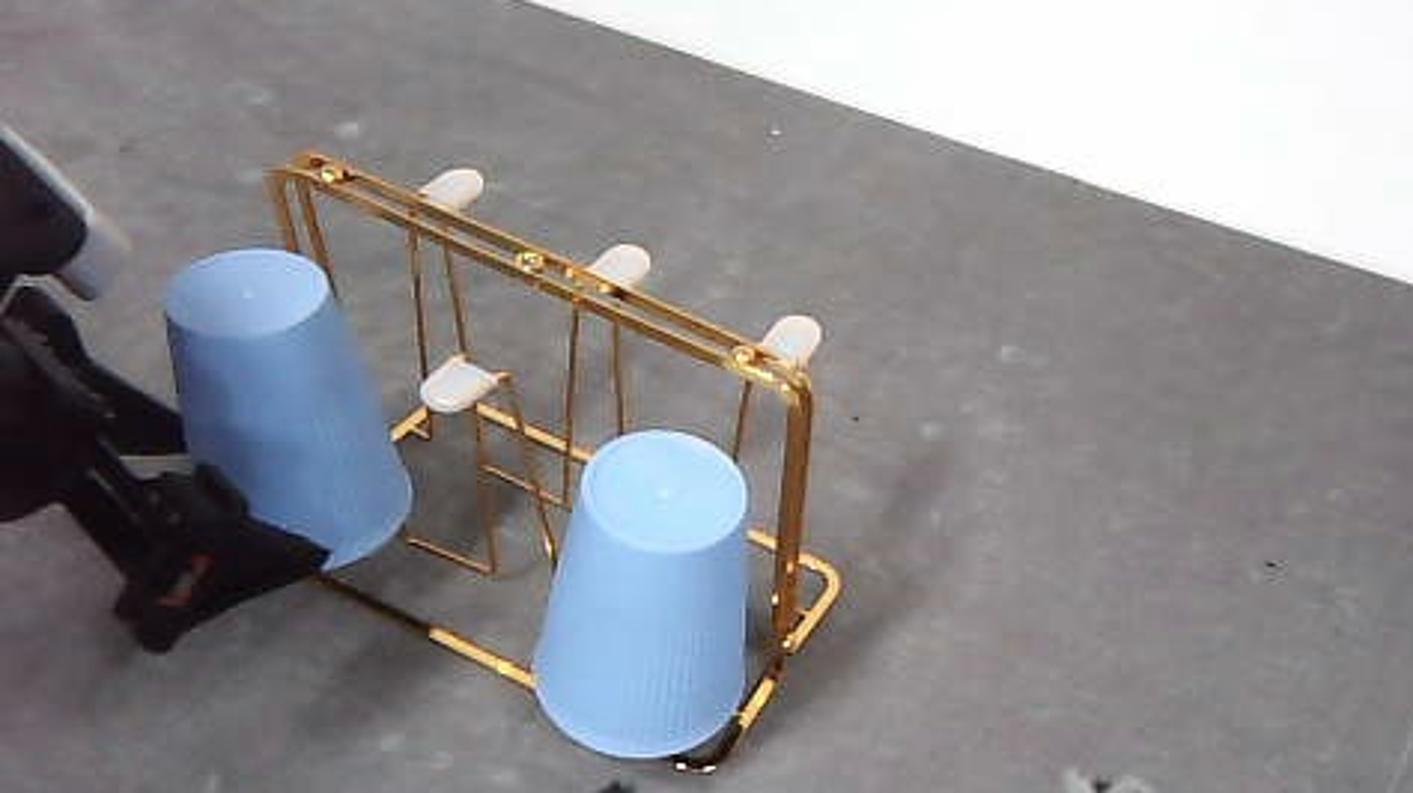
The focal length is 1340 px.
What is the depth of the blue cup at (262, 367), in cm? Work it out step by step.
Real span ≈ 12.3 cm
Opposite edges: (221, 254), (335, 565)
Apparent span = sqrt((335 - 221)^2 + (565 - 254)^2) = 331 px
Depth = focal length * real span / apparent span = 1340 * 12.3 / 331 = 49.8 cm
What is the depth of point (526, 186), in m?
0.787
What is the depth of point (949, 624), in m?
0.619
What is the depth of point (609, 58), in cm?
89.0
